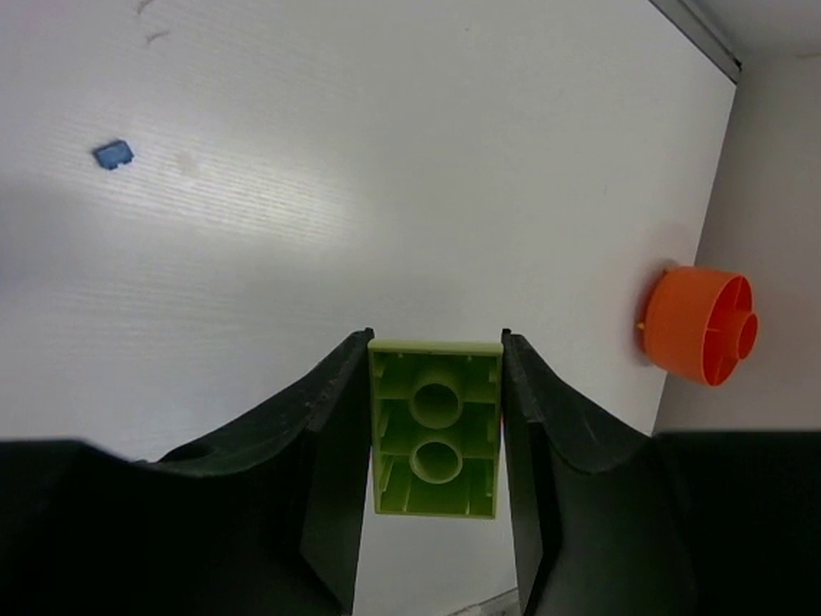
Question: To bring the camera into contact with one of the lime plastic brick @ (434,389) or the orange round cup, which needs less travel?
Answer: the lime plastic brick

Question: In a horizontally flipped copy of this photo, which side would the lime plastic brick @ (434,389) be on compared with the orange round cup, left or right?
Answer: right

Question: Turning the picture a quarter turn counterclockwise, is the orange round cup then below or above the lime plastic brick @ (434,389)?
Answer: above

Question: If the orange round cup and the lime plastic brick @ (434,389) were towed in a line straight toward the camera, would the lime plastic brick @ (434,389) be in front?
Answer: yes

